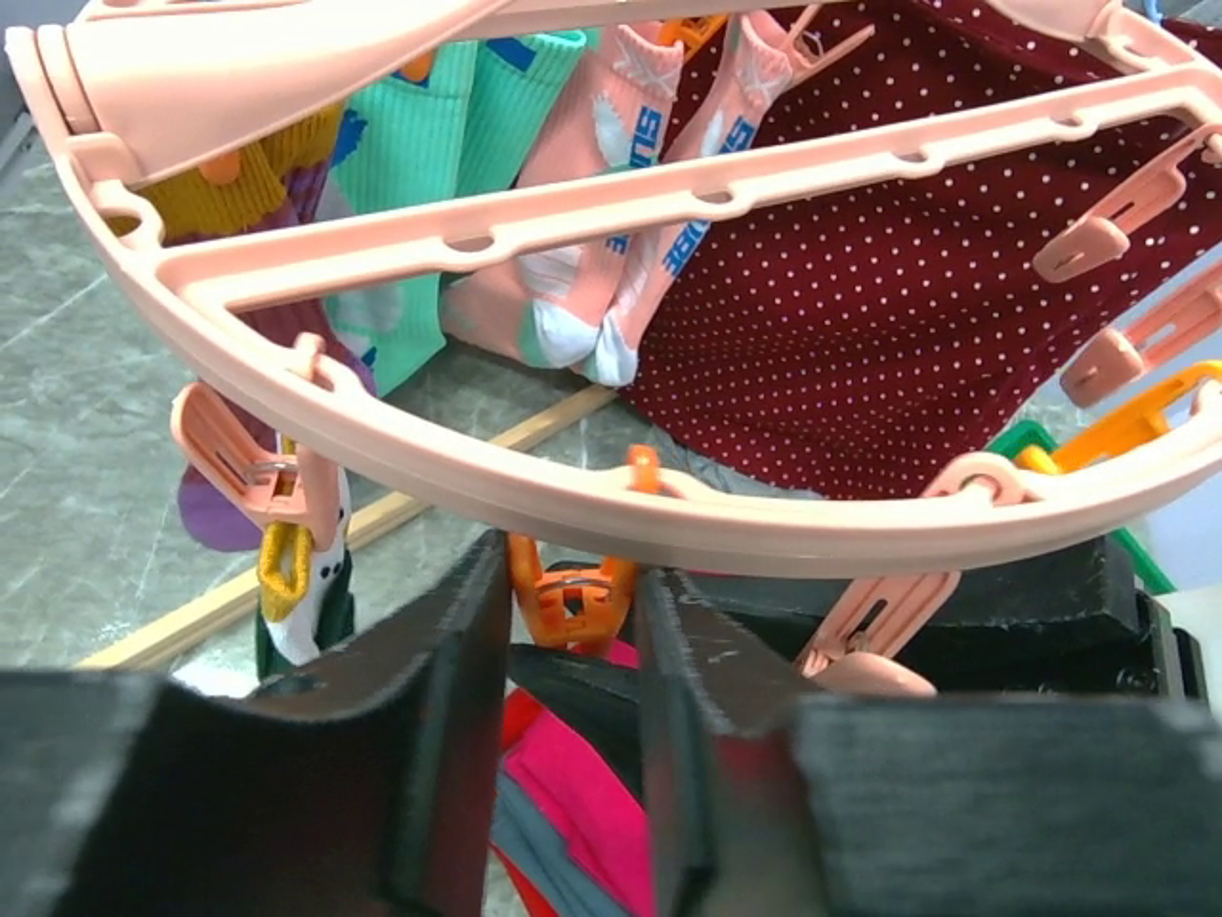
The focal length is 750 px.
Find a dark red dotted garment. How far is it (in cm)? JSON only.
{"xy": [846, 342], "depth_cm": 46.2}
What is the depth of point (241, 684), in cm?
47.0
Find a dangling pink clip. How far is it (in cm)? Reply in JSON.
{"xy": [905, 600], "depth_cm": 14.7}
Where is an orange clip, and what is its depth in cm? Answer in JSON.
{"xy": [569, 606], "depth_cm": 15.0}
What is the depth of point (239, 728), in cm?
3.5
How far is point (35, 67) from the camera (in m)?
0.14
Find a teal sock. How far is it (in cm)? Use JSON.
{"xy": [524, 71], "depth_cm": 36.7}
